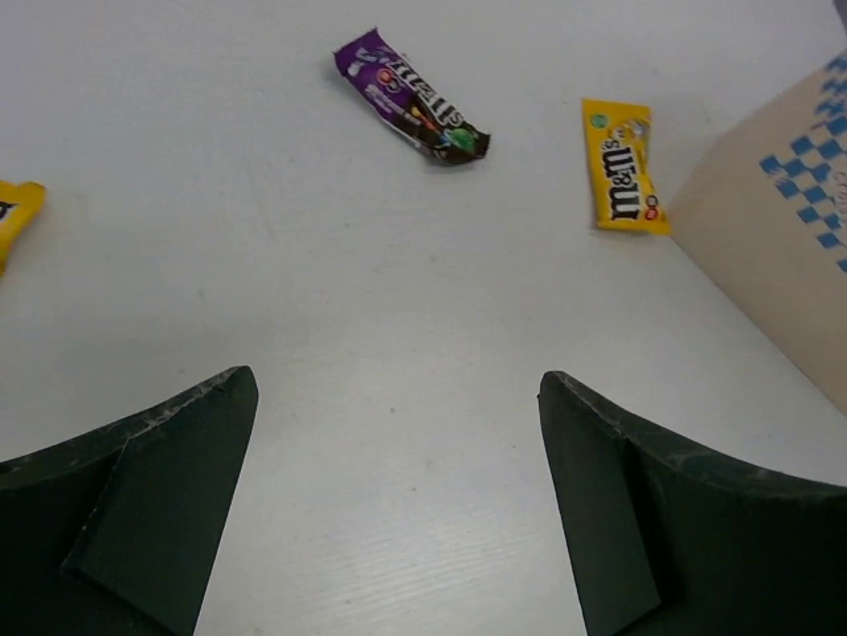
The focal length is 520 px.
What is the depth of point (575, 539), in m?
0.119
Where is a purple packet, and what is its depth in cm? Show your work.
Pixel: (380, 73)
Opposite edges: (347, 44), (470, 160)
Size in the image = √((470 - 347)² + (160 - 44)²) = 169 px
True size ≈ 12.9 cm
Depth = focal length · true size / size in the image = 520 · 12.9 / 169 = 39.7 cm
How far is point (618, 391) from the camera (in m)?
0.416
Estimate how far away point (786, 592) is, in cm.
5.5
